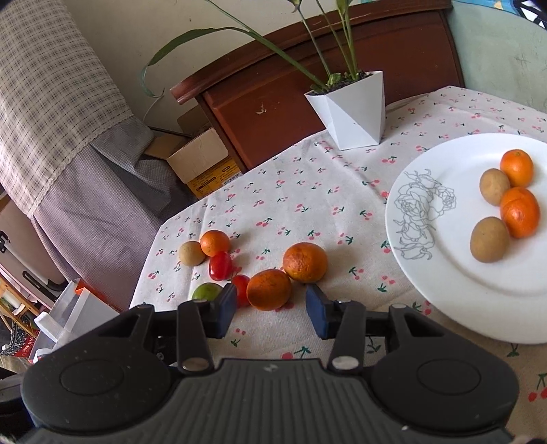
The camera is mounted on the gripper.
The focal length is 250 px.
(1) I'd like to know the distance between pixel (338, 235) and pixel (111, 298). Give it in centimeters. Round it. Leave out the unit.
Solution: 53
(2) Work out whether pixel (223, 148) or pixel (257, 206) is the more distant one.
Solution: pixel (223, 148)
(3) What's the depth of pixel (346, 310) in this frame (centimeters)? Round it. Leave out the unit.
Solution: 9
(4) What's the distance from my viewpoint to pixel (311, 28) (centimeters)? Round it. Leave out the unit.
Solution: 26
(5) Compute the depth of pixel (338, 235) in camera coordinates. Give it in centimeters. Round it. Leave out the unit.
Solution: 20
